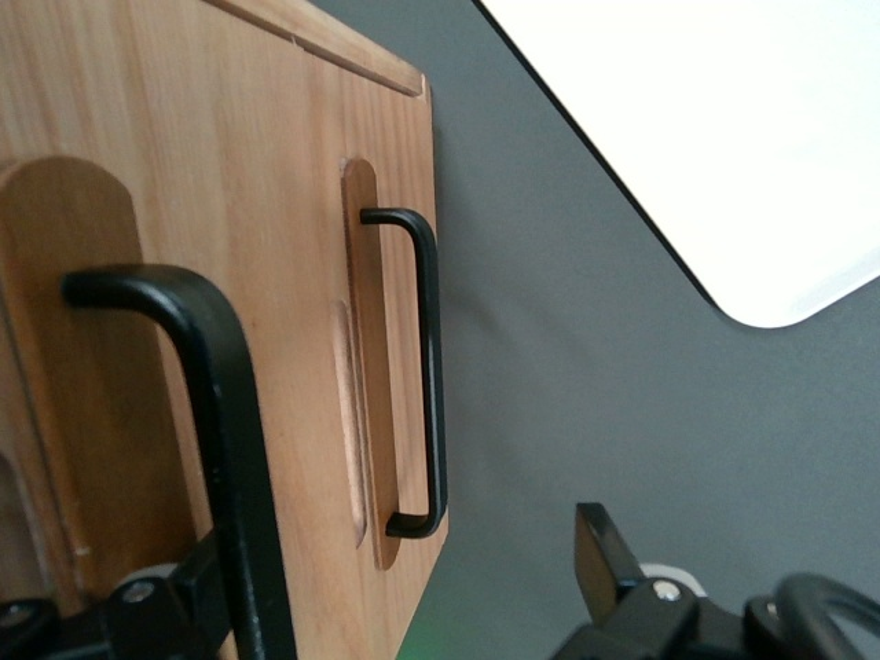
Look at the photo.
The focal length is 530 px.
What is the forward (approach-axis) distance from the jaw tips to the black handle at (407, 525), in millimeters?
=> Looks like 120 mm.
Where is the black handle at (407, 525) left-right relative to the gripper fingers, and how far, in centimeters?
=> My estimate is 1 cm to the left.
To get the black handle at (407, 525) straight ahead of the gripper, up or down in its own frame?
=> You'd move down.
